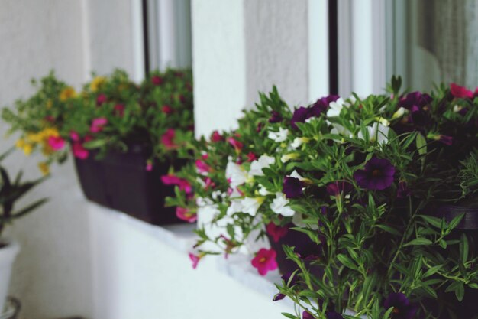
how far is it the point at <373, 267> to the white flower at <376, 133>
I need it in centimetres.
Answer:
about 13.5 cm
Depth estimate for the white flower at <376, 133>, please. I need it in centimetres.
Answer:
about 92.5 cm
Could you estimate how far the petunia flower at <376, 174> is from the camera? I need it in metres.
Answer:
about 0.895 m
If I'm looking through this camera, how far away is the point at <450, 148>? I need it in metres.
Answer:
about 1.019 m
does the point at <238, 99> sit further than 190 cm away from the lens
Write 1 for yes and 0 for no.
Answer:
0
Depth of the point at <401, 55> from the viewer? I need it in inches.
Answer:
about 53.6 in
